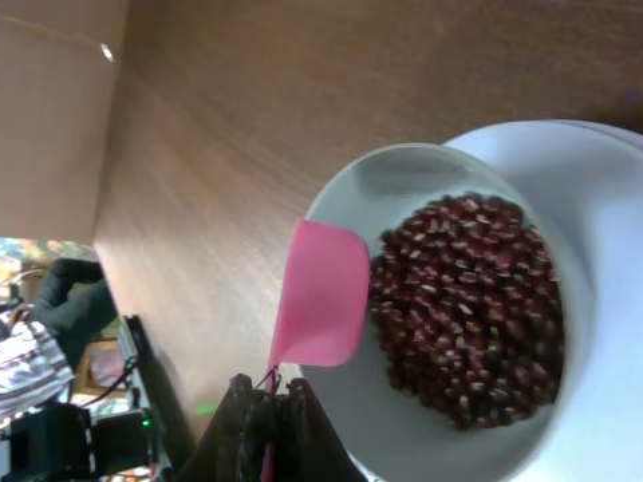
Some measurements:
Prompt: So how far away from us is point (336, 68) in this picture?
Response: Roughly 12 inches.

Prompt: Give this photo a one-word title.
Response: Beans

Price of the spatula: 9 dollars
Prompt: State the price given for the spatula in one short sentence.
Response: The spatula costs 9 dollars.

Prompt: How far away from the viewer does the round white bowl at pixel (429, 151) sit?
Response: Roughly 6 inches.

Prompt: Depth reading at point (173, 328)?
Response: Roughly 21 inches.

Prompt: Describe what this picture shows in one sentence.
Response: A gripper holds a pink spatula beside a white bowl of dark red beans on a brown wooden table.

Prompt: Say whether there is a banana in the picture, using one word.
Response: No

